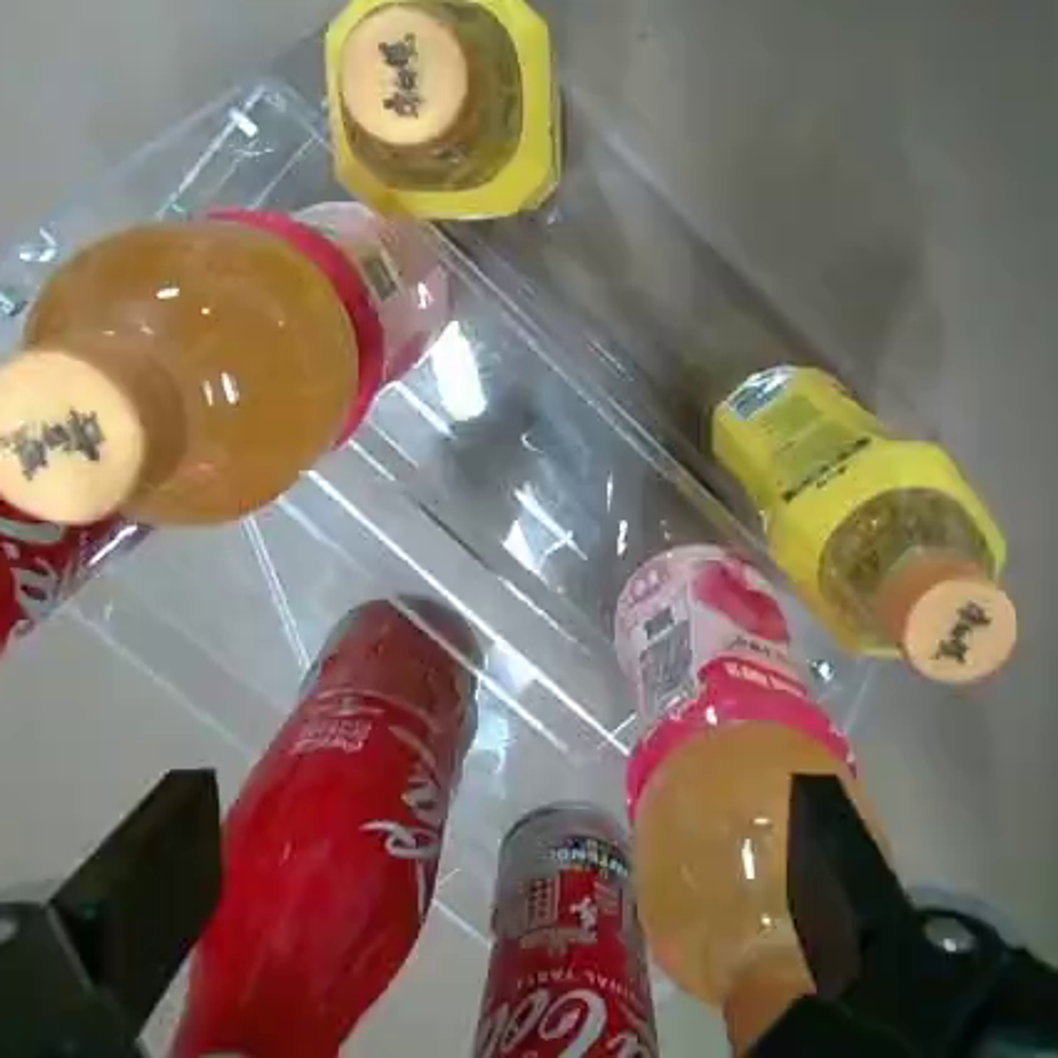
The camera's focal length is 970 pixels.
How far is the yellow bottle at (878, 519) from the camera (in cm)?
28.2
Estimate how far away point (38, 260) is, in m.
0.276
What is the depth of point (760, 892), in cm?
21.7
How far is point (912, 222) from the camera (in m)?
0.421
